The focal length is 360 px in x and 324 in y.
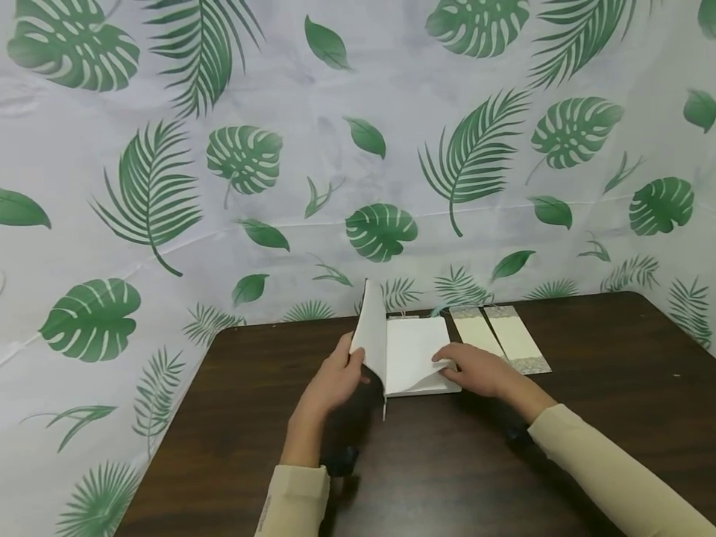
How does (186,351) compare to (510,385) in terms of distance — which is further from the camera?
(186,351)

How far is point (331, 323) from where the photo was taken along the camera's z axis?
2.886ft

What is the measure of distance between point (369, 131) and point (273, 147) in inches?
6.82

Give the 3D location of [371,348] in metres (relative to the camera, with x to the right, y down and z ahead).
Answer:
(0.023, 0.154, 0.616)

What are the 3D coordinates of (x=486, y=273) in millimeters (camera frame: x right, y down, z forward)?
(298, 13, 800)

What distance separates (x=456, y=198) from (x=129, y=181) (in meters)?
0.560

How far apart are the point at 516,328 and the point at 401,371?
28.7cm

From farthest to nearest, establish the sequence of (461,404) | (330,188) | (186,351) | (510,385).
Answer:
(186,351), (330,188), (461,404), (510,385)

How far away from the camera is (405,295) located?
0.830 m

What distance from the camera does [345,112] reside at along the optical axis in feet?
1.996

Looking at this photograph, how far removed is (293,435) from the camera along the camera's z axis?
0.468m

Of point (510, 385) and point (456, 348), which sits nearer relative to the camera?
point (510, 385)

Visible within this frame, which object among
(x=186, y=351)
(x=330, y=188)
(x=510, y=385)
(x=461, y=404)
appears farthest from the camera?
(x=186, y=351)

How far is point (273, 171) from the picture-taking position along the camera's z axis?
680mm

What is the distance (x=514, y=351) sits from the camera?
690mm

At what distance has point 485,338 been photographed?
2.408 ft

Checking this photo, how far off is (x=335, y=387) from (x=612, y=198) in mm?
676

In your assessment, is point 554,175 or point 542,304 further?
point 542,304

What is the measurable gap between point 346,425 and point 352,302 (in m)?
0.307

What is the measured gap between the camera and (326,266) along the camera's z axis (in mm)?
790

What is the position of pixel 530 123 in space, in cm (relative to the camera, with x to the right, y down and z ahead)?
(30.6, -28.5, 60.2)

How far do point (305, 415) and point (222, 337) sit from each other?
441 millimetres

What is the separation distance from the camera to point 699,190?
2.026ft
